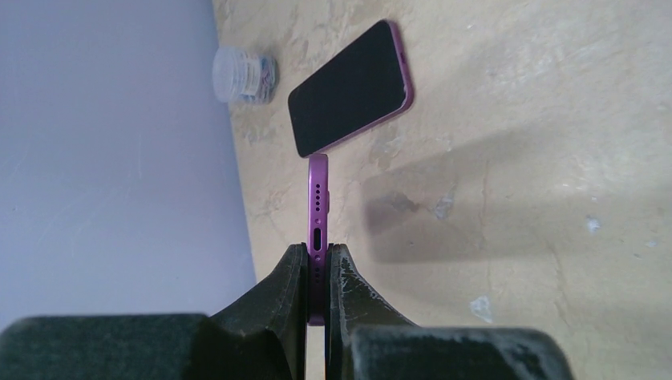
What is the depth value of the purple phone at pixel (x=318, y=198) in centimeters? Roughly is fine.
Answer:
13 cm
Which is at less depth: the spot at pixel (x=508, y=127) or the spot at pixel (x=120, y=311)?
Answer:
the spot at pixel (x=508, y=127)
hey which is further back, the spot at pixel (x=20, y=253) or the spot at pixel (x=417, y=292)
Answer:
the spot at pixel (x=20, y=253)
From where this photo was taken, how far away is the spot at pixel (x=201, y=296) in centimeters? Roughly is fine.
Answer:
47 cm
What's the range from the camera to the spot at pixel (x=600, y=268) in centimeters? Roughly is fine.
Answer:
17 cm
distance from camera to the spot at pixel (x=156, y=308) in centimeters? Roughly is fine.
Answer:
43 cm
